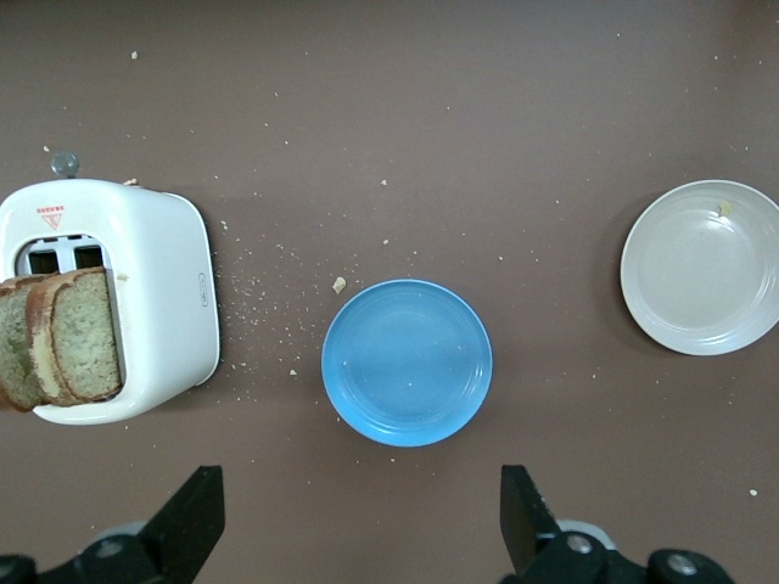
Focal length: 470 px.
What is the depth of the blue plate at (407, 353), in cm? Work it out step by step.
Actual size ≈ 19.6 cm
Edge pixels: (323, 363), (491, 363)
Size in pixels = 491 - 323 = 168 px
Depth = focal length × actual size / size in pixels = 470 × 19.6 / 168 = 54.8 cm
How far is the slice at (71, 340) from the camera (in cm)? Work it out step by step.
Actual size ≈ 10.5 cm
Edge pixels: (62, 274), (80, 403)
Size in pixels = √((80 - 62)² + (403 - 274)²) = 130 px
Depth = focal length × actual size / size in pixels = 470 × 10.5 / 130 = 38.0 cm
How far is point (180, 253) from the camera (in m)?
0.482
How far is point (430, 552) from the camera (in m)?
0.589
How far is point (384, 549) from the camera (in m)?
0.591
